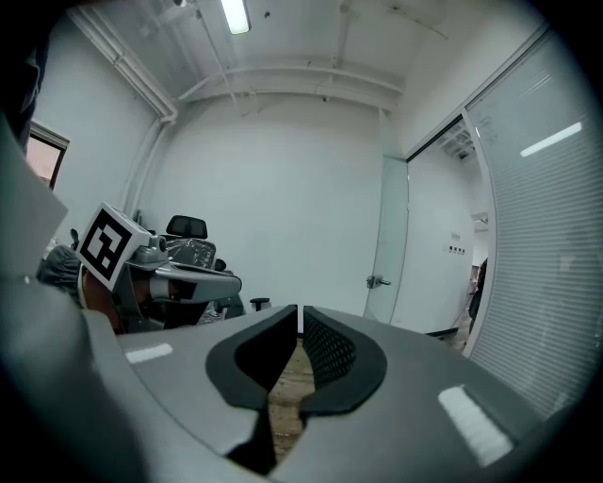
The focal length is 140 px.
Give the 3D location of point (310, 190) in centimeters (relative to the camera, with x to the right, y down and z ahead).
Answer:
(9.0, -56.3, 155.3)

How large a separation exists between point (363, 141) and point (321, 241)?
143.7cm

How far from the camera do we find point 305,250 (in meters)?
1.529

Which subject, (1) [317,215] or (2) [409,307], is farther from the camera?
(1) [317,215]

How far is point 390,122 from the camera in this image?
1500mm

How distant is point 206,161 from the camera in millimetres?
1582

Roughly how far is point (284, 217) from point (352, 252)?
855mm

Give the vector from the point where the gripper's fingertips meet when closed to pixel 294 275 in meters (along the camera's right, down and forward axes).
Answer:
(-0.081, 0.339, 1.411)

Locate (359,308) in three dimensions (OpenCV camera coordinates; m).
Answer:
(0.663, 0.793, 1.501)

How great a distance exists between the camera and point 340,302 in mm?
1505

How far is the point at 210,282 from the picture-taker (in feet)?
0.442

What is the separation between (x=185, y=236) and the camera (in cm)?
97.7

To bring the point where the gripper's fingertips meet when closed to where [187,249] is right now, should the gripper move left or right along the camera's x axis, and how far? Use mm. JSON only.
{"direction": "left", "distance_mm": 908}

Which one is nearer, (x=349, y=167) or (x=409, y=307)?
(x=409, y=307)

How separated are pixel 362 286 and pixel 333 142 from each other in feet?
5.837

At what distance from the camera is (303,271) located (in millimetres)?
1520

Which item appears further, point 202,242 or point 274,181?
point 274,181

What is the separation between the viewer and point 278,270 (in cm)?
152.1

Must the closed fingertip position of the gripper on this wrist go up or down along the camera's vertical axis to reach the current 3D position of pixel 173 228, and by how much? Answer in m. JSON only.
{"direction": "up", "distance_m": 0.139}

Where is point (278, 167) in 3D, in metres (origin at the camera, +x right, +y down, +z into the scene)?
(-0.285, -0.859, 1.566)

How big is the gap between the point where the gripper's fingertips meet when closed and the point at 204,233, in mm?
1223

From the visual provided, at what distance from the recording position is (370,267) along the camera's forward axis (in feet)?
4.987

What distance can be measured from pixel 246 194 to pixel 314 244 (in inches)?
38.38

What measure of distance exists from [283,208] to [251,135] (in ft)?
3.774

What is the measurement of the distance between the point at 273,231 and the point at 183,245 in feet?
2.896
